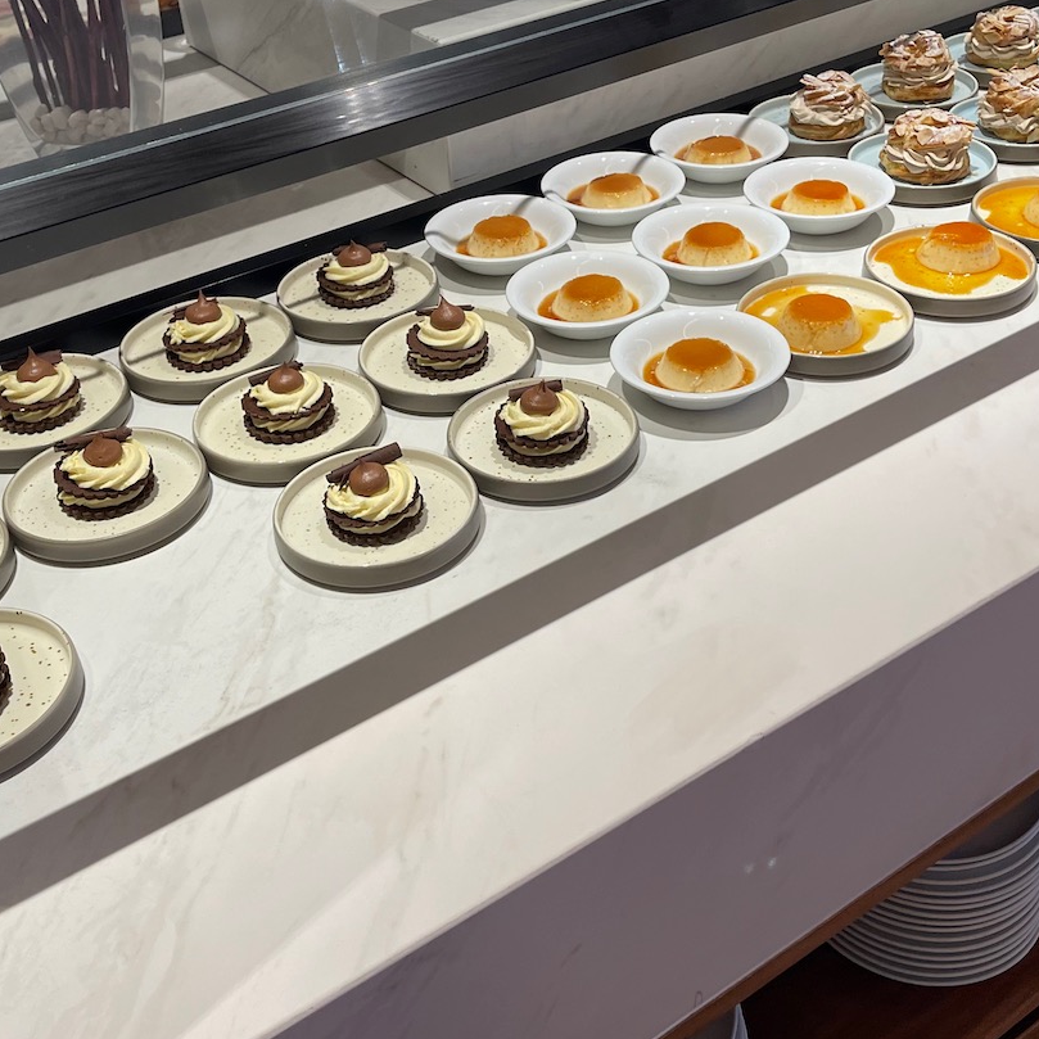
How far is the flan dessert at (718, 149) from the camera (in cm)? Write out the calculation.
Edges: (675, 155), (759, 152)
Real size ≈ 10.7 cm
Size in pixels = √((759 - 675)² + (155 - 152)²) = 84 px
Focal length ≈ 1380 px
Depth = focal length · real size / size in pixels = 1380 · 10.7 / 84 = 175.8 cm
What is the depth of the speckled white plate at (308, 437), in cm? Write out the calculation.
Edges: (204, 457), (369, 382)
Real size ≈ 17.6 cm
Size in pixels = √((369 - 204)² + (457 - 382)²) = 181 px
Depth = focal length · real size / size in pixels = 1380 · 17.6 / 181 = 134.2 cm
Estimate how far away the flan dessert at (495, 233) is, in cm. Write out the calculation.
Edges: (456, 249), (545, 239)
Real size ≈ 10.3 cm
Size in pixels = √((545 - 456)² + (249 - 239)²) = 90 px
Depth = focal length · real size / size in pixels = 1380 · 10.3 / 90 = 157.9 cm
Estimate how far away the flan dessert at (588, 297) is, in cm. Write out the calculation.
Edges: (539, 306), (639, 305)
Real size ≈ 10.8 cm
Size in pixels = √((639 - 539)² + (306 - 305)²) = 100 px
Depth = focal length · real size / size in pixels = 1380 · 10.8 / 100 = 149.0 cm
